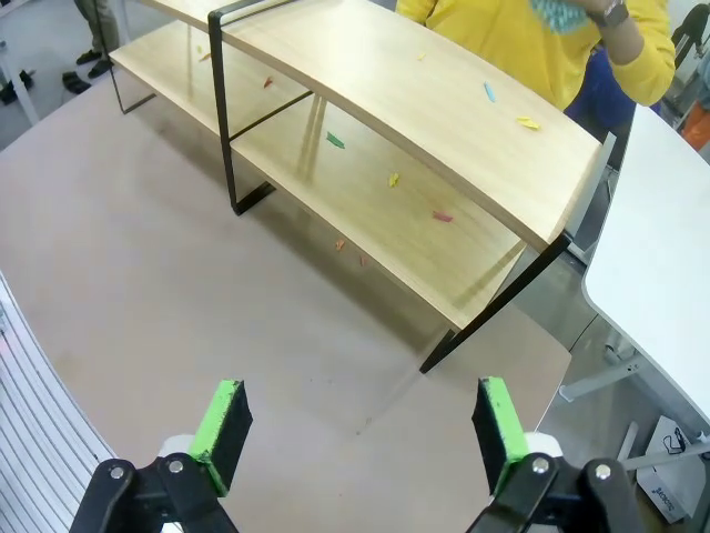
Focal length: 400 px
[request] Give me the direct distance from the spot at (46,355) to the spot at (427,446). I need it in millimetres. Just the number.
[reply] 598
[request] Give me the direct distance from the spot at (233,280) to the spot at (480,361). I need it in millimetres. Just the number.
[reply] 403
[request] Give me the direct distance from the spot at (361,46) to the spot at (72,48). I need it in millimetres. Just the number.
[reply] 3084
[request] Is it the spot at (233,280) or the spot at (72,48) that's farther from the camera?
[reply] spot at (72,48)
